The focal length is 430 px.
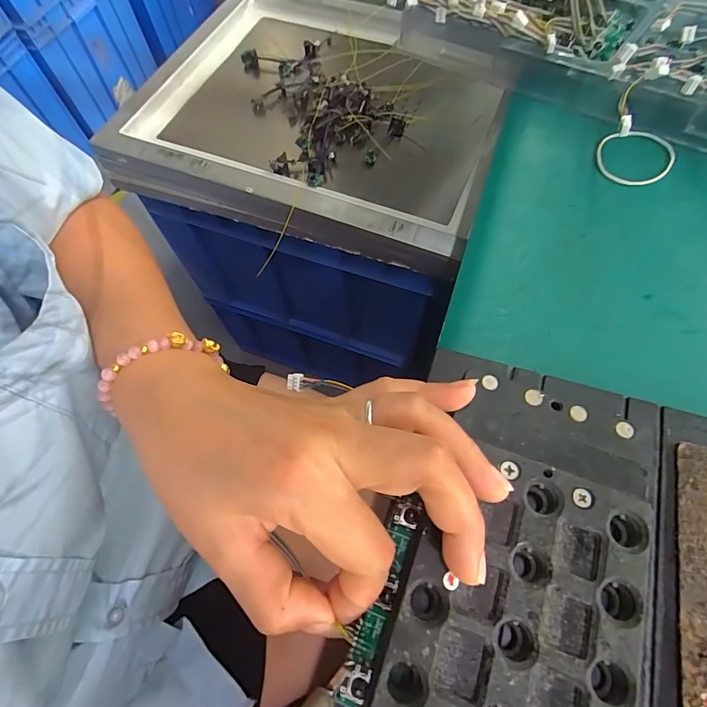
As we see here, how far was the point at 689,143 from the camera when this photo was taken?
307 millimetres

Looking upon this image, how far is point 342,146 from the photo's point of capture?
556mm

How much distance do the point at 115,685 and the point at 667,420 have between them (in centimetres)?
34.8

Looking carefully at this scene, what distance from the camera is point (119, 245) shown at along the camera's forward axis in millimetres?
274

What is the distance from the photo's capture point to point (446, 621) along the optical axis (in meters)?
0.15

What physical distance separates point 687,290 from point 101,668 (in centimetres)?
41.5

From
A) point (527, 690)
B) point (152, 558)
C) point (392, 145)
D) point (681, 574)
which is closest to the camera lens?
point (527, 690)

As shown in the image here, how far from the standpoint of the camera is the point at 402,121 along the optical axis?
0.55 m

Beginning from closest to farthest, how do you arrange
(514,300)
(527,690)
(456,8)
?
(527,690), (514,300), (456,8)

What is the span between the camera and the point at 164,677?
11.82 inches

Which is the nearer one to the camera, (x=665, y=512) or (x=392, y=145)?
(x=665, y=512)

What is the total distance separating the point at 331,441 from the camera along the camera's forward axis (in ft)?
0.51

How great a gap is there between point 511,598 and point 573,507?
0.145 feet

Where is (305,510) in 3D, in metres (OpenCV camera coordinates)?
(-0.016, 0.053, 0.144)

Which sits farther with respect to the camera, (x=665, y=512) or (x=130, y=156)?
(x=130, y=156)

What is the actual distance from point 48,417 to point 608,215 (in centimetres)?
35.0

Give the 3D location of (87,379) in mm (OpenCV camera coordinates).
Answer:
(-140, 14, 223)

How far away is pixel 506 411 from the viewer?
19.3 cm

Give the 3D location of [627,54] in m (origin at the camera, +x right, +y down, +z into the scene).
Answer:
(0.185, -0.201, 0.286)

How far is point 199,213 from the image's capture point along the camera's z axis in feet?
1.91

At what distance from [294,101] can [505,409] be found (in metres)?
0.56

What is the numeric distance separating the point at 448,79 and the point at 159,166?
0.40 metres

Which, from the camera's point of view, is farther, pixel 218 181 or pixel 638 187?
pixel 218 181
